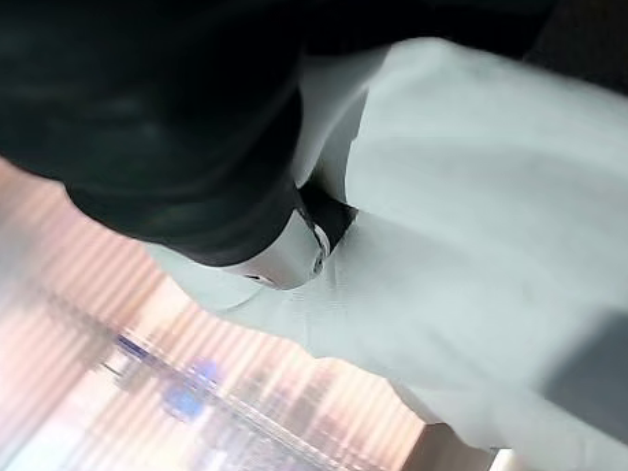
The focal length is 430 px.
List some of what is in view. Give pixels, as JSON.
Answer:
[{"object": "cloth", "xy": [526, 269]}]

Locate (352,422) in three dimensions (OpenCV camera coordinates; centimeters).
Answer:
(13.9, 67.6, 148.8)

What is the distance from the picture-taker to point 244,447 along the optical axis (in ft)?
4.67

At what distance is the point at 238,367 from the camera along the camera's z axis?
4.833ft

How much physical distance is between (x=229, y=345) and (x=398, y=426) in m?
0.69

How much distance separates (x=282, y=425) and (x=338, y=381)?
25.0cm

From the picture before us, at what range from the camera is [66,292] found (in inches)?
57.09

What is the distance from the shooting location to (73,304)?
144.5 cm

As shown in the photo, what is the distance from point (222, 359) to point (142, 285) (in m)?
0.37

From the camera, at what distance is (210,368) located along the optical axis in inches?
57.49

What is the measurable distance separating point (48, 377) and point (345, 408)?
99.7 cm

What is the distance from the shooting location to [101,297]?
1461 millimetres

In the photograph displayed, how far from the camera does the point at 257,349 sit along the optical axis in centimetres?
149.4

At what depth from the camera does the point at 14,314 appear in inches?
55.74

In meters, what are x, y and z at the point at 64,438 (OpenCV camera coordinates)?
(-0.810, 0.661, 1.362)
